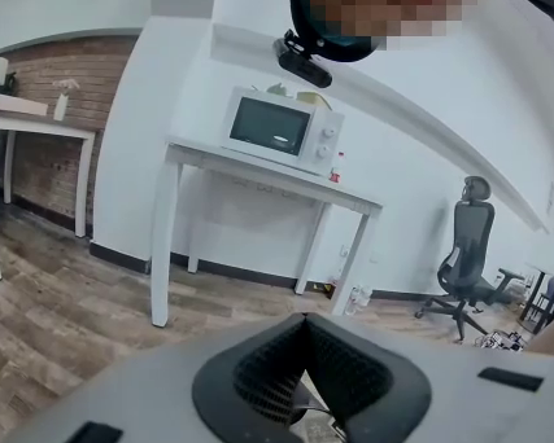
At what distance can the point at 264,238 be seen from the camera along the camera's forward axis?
50.33 inches

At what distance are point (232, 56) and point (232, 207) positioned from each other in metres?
0.959

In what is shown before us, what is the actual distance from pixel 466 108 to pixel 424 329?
179.5 centimetres

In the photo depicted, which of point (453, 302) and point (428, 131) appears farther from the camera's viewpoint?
point (453, 302)

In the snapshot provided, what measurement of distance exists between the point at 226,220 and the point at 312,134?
30.88 inches

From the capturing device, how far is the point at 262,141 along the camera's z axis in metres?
0.693

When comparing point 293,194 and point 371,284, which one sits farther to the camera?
point 371,284

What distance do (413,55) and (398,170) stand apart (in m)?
0.854

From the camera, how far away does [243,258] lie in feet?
4.260

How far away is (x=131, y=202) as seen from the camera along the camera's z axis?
38.42 inches

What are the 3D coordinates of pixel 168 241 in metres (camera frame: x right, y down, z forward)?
(-0.405, 0.074, 0.690)

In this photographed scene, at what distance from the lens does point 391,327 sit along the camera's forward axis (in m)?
1.103

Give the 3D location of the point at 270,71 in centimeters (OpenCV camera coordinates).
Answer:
(-6.1, -92.0, 103.4)

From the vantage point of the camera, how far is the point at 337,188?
633 millimetres

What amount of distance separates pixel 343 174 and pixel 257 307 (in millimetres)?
986

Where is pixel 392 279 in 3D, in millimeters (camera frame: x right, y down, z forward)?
(968, 499, 1447)

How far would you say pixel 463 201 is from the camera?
1093mm

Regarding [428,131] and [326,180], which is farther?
[428,131]

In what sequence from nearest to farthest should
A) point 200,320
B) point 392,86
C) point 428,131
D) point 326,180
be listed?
point 326,180 → point 200,320 → point 392,86 → point 428,131

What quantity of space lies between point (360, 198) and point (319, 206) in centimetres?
60.1

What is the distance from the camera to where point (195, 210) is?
1.195 metres

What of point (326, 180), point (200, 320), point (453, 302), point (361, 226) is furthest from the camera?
point (453, 302)

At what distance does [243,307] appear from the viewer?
1.052 meters
